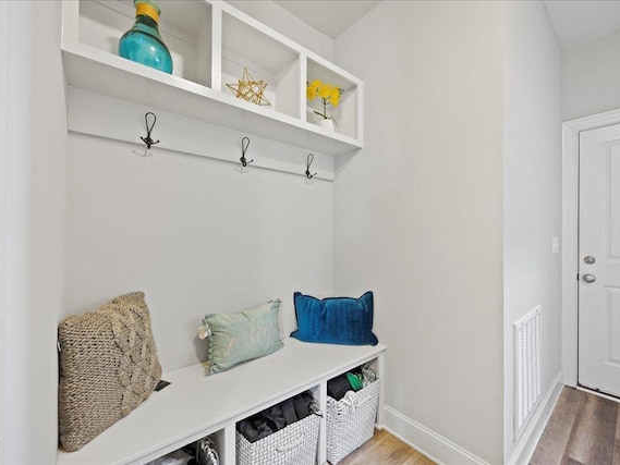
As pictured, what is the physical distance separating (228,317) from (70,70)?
1160 millimetres

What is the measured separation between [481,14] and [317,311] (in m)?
1.71

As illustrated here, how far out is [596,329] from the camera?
2.15m

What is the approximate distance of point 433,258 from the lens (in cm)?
151

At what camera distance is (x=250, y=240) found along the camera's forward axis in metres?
1.66

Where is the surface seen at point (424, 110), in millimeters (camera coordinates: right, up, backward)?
(607, 647, -1550)

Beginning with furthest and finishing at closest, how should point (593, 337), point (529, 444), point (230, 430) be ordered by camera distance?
point (593, 337) > point (529, 444) > point (230, 430)

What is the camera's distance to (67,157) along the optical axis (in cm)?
112

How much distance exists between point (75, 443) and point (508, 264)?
175 cm

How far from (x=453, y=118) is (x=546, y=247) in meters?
1.14

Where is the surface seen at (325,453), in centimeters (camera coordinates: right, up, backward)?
(7, -108, -142)

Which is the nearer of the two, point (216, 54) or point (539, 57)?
point (216, 54)

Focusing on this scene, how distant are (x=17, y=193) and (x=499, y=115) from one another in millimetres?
1623

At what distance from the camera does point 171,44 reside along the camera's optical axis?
1419 mm

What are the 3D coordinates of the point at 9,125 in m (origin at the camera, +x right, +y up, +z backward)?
(-0.51, 0.18, -0.50)

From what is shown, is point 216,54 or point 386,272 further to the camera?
point 386,272

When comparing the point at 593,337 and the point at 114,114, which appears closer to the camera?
the point at 114,114

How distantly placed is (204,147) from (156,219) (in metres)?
0.43

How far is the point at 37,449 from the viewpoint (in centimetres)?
66

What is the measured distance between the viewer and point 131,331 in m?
1.07

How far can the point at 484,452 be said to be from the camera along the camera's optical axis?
1312 millimetres

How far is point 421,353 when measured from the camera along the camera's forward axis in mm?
1555

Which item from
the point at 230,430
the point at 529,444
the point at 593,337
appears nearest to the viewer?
the point at 230,430
